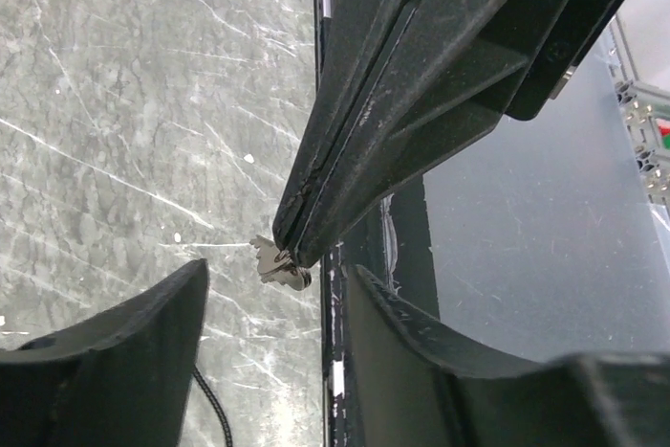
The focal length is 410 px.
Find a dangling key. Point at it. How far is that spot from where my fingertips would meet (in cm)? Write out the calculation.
Where the fingertips would meet: at (277, 272), depth: about 14.9 cm
Dangling key: at (276, 269), depth: about 11.3 cm
Ahead = object depth - fingertip depth = 11.3 - 14.9 = -3.6 cm
Right of the fingertips: about 0.1 cm
Down from the fingertips: about -0.5 cm
Straight-line distance = sqrt(ahead^2 + right^2 + down^2) = sqrt((-3.6)^2 + 0.1^2 + (-0.5)^2) = 3.6 cm
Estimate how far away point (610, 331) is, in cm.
48.5
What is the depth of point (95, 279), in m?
0.331
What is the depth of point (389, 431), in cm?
8.4
